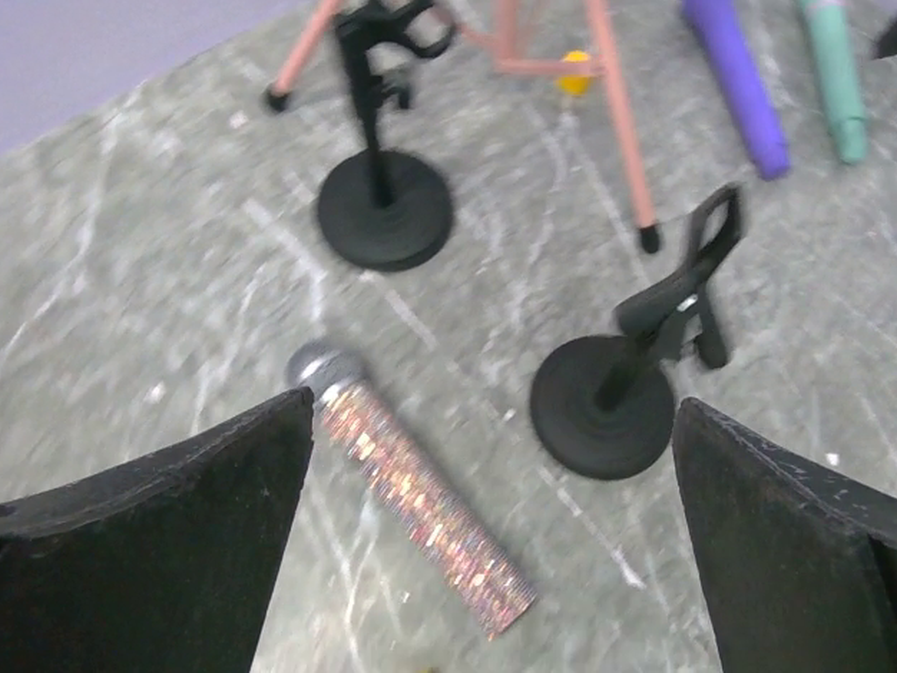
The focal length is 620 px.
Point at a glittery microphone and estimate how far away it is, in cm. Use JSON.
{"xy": [360, 423], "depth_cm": 41.2}
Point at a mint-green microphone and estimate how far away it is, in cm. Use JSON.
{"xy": [833, 85], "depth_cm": 57.1}
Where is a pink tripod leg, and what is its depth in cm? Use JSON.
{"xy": [642, 196], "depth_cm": 48.4}
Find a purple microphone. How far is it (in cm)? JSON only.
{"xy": [710, 15], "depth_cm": 58.1}
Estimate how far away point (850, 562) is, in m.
0.07
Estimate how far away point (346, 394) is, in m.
0.42
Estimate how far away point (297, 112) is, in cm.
55.4
